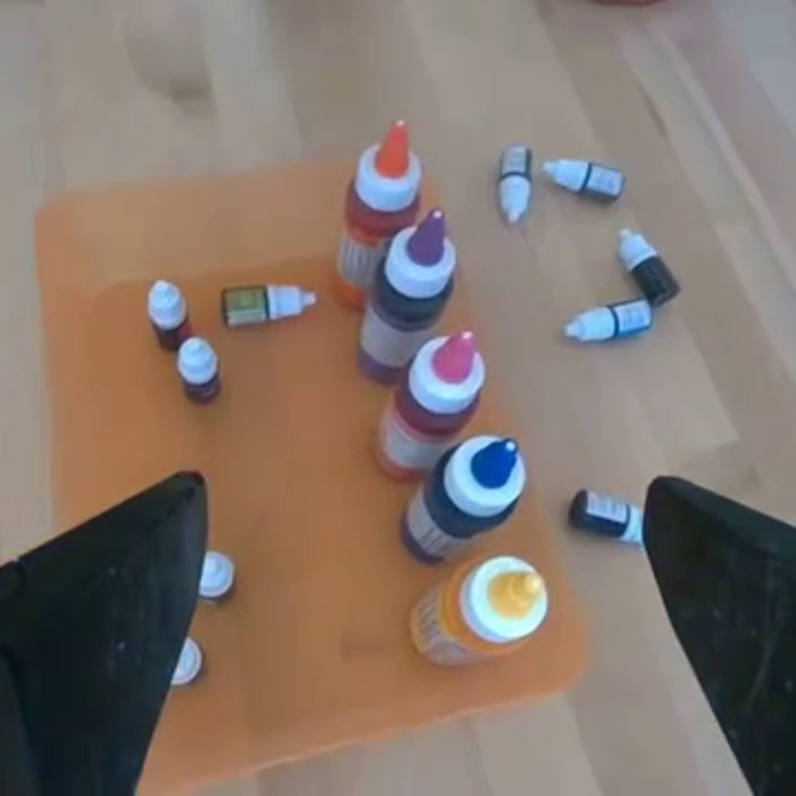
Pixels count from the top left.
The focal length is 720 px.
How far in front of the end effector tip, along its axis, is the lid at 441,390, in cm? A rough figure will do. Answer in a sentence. Measured along the approach axis, the fingertips are short of the lid at 441,390 by 16 cm.
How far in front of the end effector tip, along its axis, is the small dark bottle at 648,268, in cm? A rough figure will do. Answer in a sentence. Measured along the approach axis, the fingertips are short of the small dark bottle at 648,268 by 31 cm.
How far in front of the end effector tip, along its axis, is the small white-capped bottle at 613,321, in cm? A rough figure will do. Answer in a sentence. Measured along the approach axis, the fingertips are short of the small white-capped bottle at 613,321 by 28 cm.
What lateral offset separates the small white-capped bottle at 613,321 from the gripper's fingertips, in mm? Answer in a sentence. The lateral move that lines the hand up with the small white-capped bottle at 613,321 is 128 mm to the right.
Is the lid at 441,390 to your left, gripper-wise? no
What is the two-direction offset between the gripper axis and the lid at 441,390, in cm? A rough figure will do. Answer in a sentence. The alignment correction needed for the lid at 441,390 in the tool frame is 2 cm to the right and 4 cm down.
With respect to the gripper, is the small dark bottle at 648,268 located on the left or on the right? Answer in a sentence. To bring the tool in line with the small dark bottle at 648,268, nudge it right.
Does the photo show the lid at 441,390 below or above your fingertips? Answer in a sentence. The lid at 441,390 appears above the fingertips in the photo.
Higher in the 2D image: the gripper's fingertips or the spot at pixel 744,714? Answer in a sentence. The gripper's fingertips are higher in the 2D image.
